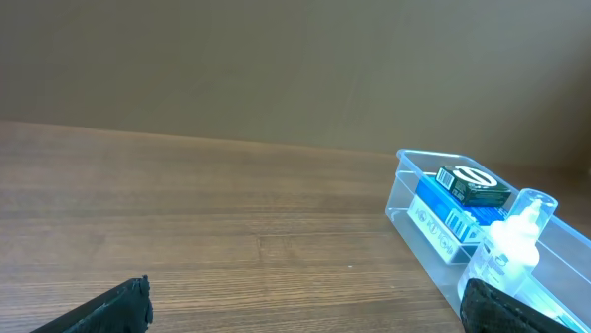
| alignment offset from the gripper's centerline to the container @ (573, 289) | right: 28.1 centimetres; down: 18.0 centimetres |
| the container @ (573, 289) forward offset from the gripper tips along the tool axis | 18.3 centimetres |
